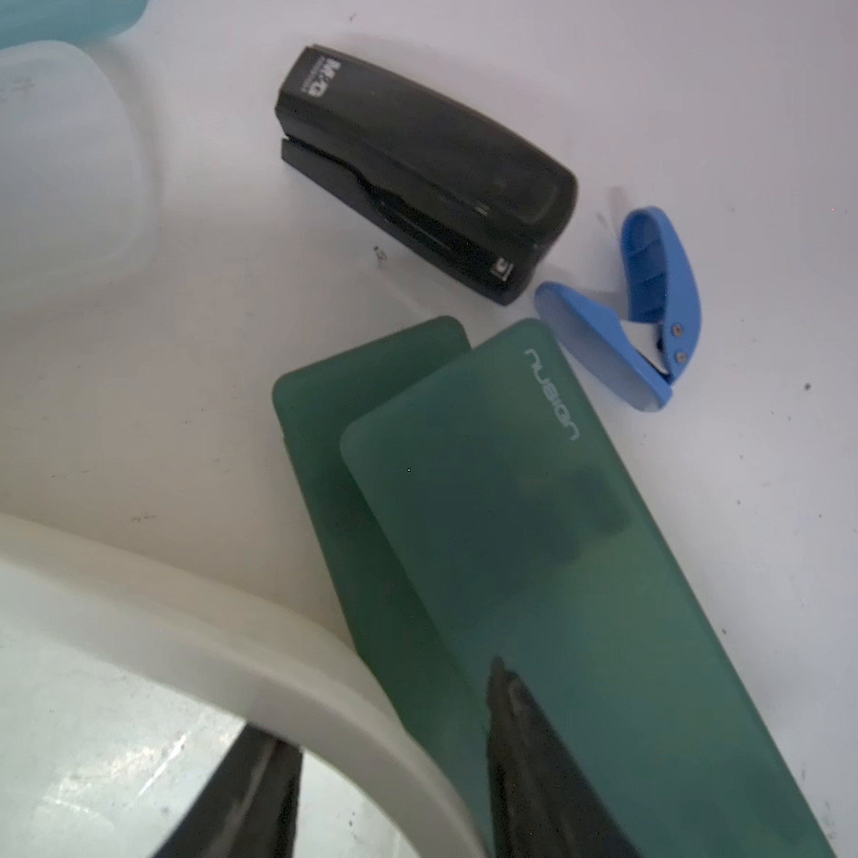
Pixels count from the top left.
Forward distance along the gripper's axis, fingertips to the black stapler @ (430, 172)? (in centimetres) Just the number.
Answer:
11.5
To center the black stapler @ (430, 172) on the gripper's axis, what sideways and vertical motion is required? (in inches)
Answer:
right: 0.6, then up: 3.4
